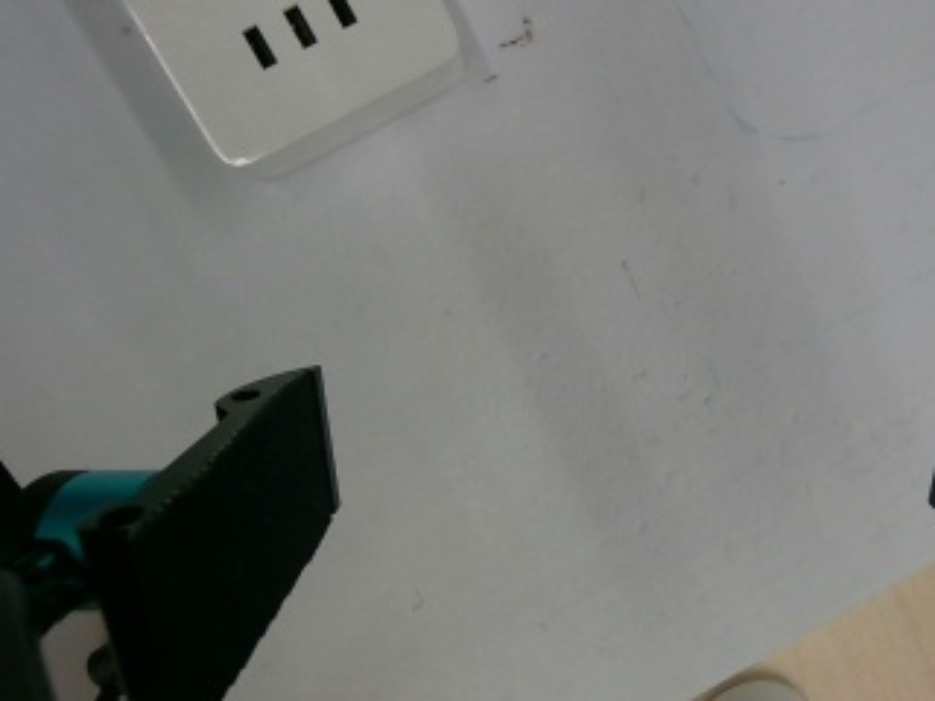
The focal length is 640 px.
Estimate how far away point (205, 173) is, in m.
0.22
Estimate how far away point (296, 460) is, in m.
0.09
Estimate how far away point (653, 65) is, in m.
0.24
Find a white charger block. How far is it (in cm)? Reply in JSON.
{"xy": [293, 71], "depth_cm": 19.6}
